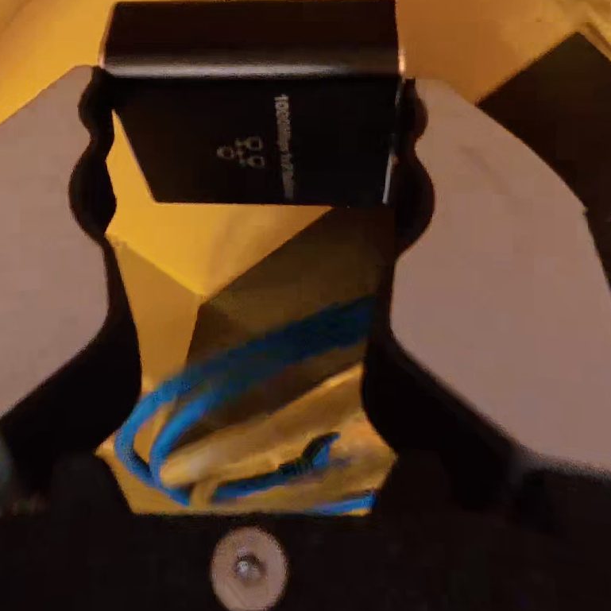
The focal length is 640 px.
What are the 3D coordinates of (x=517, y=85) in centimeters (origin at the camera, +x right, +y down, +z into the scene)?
(6.8, -7.1, 19.9)

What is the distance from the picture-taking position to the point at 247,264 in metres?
0.272

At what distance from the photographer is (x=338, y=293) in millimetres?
215

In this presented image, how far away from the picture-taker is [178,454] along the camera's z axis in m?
0.226

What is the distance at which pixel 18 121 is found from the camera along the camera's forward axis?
0.099 metres

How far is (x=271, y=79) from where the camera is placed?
113 millimetres

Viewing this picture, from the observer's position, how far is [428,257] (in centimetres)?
8.4

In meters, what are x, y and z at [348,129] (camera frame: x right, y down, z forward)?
(0.009, -0.037, 0.127)

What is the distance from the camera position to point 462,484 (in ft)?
0.251

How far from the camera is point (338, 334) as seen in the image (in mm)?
169

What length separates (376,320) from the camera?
7.8cm

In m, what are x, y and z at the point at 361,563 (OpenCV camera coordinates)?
(0.004, 0.018, 0.057)
